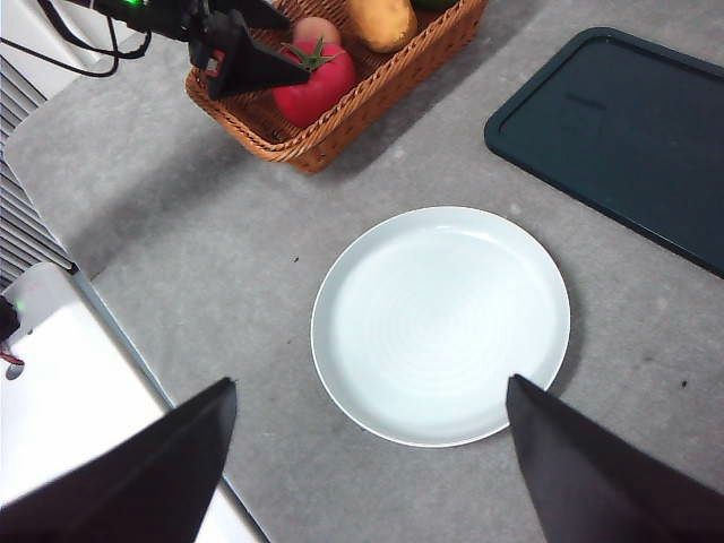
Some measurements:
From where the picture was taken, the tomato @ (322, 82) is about 0.468 m away.
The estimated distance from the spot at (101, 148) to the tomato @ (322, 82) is 0.308 m.
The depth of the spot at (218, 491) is 0.366 m.
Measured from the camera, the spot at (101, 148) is 0.605 m away.
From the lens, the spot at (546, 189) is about 0.407 m away.
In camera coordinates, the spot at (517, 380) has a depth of 0.117 m.
